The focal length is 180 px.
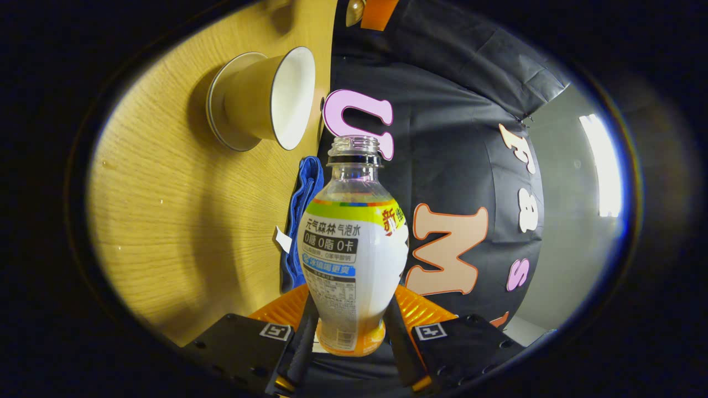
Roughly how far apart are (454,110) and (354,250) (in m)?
0.851

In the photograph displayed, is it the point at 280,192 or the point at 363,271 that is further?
the point at 280,192

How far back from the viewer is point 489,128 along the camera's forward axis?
630mm

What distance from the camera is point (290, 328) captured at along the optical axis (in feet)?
0.205

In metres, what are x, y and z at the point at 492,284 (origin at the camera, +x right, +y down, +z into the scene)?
(0.611, 0.411, 0.523)

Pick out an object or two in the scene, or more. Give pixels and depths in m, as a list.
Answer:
- teacup (265, 100): 0.066 m
- bottle (354, 249): 0.070 m

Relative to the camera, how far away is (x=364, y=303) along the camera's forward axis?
7.8cm

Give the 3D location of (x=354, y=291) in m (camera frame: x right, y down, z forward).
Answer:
(0.000, 0.047, 0.074)

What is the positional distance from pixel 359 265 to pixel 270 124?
0.091 metres

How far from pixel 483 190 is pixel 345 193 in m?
0.750

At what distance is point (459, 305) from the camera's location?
0.499 metres

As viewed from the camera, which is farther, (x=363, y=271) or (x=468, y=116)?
(x=468, y=116)

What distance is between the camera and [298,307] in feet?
0.289

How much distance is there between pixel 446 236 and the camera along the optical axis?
1.794 ft

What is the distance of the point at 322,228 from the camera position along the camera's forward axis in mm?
74

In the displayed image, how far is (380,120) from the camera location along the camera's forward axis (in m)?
0.635

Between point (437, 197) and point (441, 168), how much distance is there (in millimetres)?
134

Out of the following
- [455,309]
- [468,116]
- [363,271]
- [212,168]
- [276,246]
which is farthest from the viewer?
[468,116]
